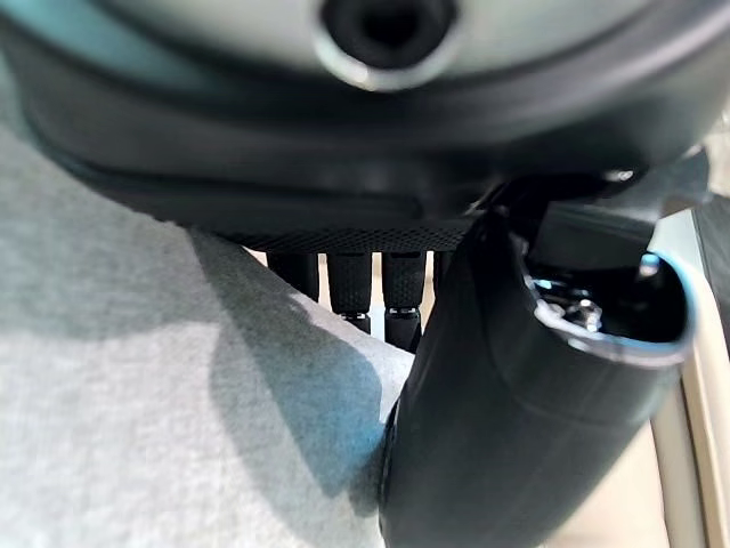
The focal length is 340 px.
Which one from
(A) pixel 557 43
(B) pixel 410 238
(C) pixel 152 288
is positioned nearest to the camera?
(A) pixel 557 43

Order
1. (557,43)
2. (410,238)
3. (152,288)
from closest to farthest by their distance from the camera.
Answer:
(557,43) → (152,288) → (410,238)

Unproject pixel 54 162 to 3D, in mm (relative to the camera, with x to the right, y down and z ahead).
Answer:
(-54, -20, 56)

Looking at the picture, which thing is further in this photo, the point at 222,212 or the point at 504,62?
the point at 222,212

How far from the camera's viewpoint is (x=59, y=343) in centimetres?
6.2

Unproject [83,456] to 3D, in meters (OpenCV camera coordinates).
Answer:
(-0.053, 0.030, 0.061)

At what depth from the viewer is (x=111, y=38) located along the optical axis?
41mm

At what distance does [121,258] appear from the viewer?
0.060 m

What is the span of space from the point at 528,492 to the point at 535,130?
0.068 m

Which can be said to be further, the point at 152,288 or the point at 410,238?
the point at 410,238

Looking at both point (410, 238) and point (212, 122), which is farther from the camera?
point (410, 238)

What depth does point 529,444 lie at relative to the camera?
0.210 ft

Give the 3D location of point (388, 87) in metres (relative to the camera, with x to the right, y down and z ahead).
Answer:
(0.001, -0.027, 0.046)

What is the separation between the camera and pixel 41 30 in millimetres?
39

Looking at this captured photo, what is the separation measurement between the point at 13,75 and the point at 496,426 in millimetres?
92

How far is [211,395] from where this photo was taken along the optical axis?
2.95 inches

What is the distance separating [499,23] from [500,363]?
4.9 cm

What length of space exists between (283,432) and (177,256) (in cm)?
5.0

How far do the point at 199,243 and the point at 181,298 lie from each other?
0.044ft

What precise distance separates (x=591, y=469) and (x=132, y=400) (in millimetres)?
89

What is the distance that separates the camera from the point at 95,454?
2.47 inches

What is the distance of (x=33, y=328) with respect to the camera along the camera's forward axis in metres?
0.060

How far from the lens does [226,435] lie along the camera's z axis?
0.261 feet
